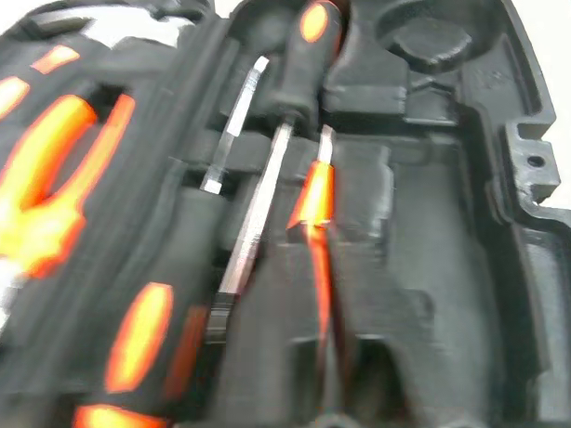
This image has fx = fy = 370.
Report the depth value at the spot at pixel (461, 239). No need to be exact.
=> Close to 13 cm.
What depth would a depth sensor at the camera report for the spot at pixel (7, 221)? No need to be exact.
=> Depth: 13 cm.
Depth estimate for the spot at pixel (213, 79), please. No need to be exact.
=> It's about 17 cm away.
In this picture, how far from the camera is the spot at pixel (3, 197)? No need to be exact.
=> 14 cm from the camera.
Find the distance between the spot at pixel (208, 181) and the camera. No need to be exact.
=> Approximately 14 cm.
